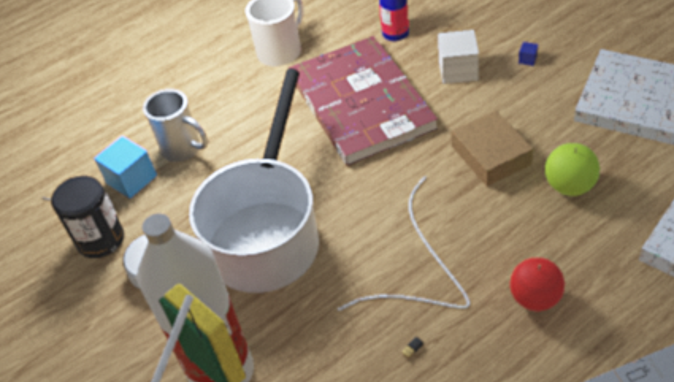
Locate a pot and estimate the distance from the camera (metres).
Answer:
(259,214), 1.302 metres

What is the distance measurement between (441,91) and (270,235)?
1.297 ft

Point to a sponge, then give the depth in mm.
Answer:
(208, 346), 789 mm

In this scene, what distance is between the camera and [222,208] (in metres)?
1.287

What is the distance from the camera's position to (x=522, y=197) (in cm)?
127.2

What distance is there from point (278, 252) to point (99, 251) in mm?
293

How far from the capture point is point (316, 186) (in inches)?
52.44

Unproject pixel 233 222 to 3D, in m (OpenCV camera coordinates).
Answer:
(-0.154, 0.048, 1.297)

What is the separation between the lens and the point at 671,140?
1.302 metres

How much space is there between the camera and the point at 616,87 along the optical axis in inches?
53.75

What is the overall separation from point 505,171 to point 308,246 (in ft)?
1.061

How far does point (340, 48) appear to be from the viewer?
1.503 meters

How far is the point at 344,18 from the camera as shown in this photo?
159.3 cm

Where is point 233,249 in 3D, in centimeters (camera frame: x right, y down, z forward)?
(-15.1, 8.6, 126.3)

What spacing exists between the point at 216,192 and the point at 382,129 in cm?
28.7

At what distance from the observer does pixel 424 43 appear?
4.996 ft

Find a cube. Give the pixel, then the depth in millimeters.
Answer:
(126,167), 1321 millimeters
